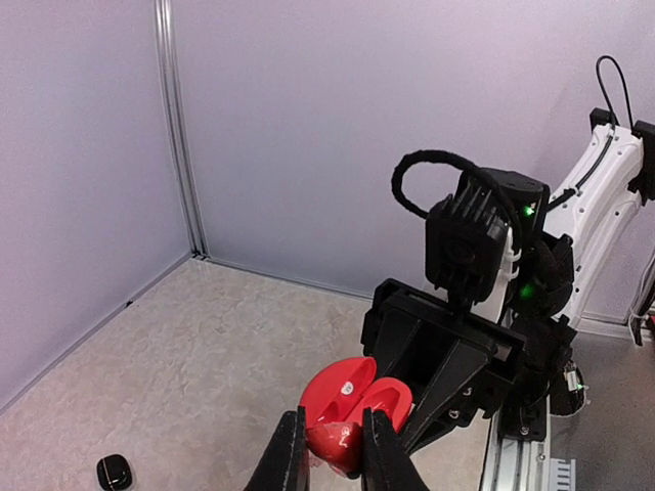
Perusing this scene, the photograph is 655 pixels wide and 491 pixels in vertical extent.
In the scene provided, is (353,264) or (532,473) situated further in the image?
(353,264)

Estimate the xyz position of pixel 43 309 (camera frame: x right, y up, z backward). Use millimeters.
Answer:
(-527, -117, -517)

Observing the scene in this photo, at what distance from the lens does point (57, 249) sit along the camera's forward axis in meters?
0.538

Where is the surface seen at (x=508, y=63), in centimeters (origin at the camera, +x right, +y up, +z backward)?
(27.6, 28.0, -46.1)

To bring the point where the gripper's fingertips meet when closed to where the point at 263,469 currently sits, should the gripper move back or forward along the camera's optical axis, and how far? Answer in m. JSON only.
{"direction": "back", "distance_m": 0.029}

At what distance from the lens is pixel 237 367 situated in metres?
0.539

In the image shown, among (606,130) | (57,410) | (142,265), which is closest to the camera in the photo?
(606,130)

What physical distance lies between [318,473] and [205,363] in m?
0.264

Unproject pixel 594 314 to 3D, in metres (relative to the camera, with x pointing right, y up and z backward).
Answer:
(0.520, -0.134, -0.568)

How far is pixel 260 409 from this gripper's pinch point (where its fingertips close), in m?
0.425

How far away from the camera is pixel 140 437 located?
16.19 inches

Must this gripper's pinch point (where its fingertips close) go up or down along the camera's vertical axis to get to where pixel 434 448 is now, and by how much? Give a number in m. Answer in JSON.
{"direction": "down", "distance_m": 0.208}

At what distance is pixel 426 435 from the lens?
0.567 ft

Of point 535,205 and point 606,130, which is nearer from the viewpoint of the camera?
point 535,205

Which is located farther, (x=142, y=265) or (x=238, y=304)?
(x=142, y=265)

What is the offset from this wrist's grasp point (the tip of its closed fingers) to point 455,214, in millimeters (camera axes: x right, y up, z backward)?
(51, 64, -49)

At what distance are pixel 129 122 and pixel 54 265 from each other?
32.7 cm

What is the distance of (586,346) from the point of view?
512mm

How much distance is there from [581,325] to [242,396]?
0.612 meters

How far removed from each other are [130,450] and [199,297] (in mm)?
361

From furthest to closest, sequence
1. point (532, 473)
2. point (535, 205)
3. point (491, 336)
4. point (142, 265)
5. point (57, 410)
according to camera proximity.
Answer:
1. point (142, 265)
2. point (57, 410)
3. point (532, 473)
4. point (535, 205)
5. point (491, 336)

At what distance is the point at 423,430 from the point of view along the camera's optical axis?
14.9cm

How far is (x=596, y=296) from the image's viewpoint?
0.556 m

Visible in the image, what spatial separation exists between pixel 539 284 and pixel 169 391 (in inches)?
20.21

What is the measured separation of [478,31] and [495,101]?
0.116 meters

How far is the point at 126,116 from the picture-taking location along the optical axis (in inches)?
24.95

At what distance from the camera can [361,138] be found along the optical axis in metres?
0.618
